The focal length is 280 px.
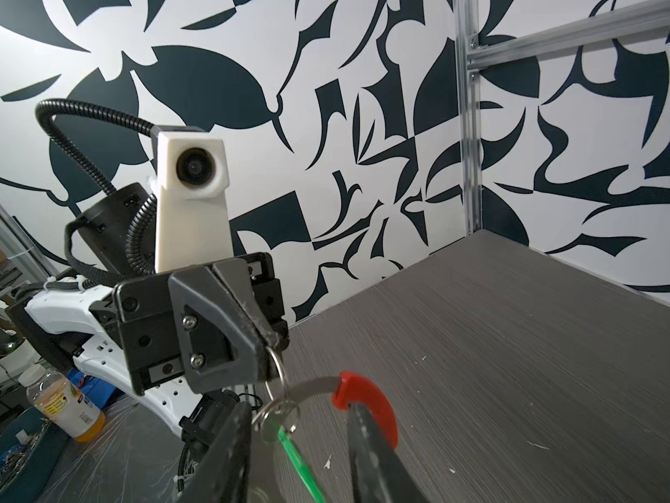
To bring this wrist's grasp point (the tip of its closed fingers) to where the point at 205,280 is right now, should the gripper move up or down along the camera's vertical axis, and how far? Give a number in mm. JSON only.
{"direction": "up", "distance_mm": 36}

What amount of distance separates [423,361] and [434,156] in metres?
0.495

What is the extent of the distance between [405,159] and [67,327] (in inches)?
29.70

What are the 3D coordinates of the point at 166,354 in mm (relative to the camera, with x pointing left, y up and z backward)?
(103, -59, -160)

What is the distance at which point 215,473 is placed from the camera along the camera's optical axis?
0.064 m

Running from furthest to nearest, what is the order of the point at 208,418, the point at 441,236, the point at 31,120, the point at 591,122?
1. the point at 441,236
2. the point at 591,122
3. the point at 31,120
4. the point at 208,418

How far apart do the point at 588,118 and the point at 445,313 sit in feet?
1.352

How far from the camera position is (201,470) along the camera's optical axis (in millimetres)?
65

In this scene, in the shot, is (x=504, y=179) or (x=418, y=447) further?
(x=504, y=179)

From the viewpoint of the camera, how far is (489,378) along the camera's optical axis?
19.76 inches

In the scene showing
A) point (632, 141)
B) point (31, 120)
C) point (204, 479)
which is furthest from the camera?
point (632, 141)

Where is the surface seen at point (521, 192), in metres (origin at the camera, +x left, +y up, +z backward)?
(-0.438, 0.131, -0.731)

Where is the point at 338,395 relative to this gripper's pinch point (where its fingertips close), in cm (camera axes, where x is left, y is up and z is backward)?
(-1.4, -1.6, -4.9)

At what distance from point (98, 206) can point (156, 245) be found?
0.266 ft

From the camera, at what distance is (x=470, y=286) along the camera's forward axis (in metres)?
0.679

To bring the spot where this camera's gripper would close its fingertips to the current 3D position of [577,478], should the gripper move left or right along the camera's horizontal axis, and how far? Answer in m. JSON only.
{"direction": "right", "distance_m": 0.304}

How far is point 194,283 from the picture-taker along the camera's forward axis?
5.58 inches

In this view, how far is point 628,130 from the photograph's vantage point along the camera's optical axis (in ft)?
1.719

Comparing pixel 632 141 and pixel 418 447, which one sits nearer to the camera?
pixel 418 447

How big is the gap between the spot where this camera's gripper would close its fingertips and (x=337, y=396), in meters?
0.055

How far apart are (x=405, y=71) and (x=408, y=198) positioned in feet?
0.931

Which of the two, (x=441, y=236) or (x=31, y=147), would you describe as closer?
(x=31, y=147)

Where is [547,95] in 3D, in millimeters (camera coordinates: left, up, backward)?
(-406, 282, -603)

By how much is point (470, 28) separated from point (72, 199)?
906mm

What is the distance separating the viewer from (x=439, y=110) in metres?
0.738

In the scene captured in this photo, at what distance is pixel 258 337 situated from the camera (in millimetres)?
117

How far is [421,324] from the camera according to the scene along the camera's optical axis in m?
0.627
